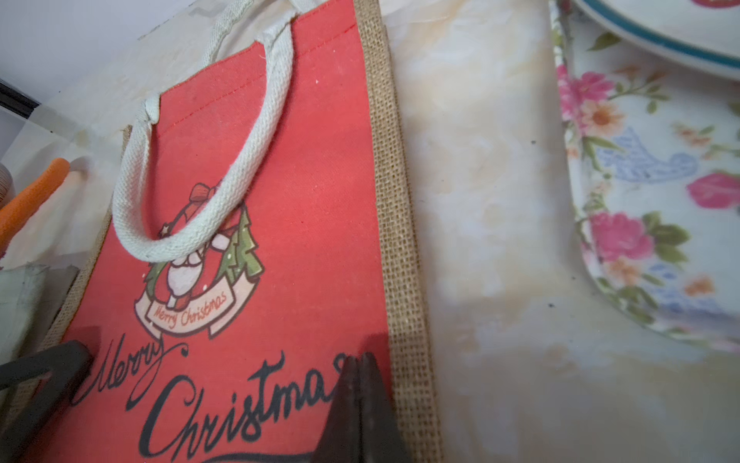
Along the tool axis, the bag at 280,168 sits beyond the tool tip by 7.9 centimetres.
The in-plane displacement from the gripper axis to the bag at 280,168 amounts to 4.6 centimetres left and 4.8 centimetres up.
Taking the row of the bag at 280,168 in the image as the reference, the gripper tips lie below it.
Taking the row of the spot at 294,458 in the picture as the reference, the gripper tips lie above it.
